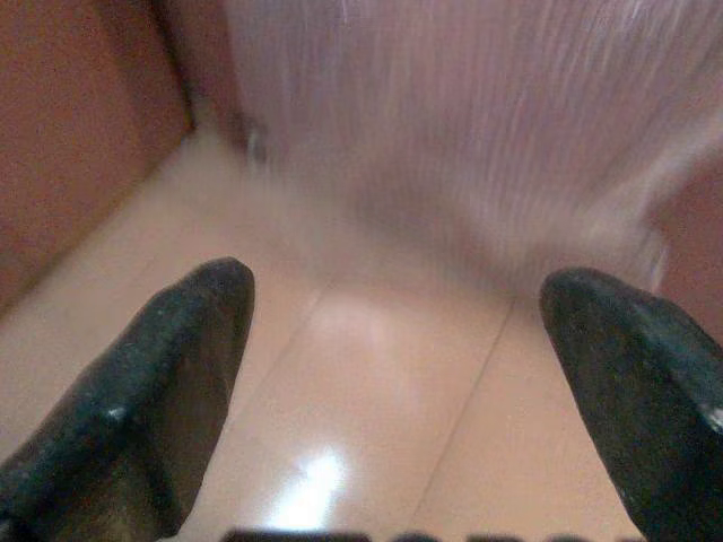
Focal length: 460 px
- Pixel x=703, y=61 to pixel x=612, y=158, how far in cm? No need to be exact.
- Approximately 9 cm.
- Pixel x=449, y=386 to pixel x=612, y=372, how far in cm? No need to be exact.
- Approximately 70 cm.
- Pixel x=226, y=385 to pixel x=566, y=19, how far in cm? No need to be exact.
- Approximately 31 cm.
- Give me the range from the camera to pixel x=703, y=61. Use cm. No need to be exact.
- Approximately 27 cm.
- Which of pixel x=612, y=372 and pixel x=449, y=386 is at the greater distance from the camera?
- Pixel x=449, y=386.
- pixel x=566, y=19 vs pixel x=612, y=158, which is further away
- Pixel x=612, y=158.
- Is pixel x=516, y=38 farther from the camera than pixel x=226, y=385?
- Yes.
